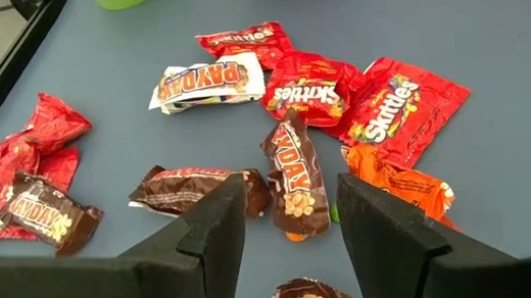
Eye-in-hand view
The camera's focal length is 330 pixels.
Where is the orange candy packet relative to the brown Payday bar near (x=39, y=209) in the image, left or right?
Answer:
right
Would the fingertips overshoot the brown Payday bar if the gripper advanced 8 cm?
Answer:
no
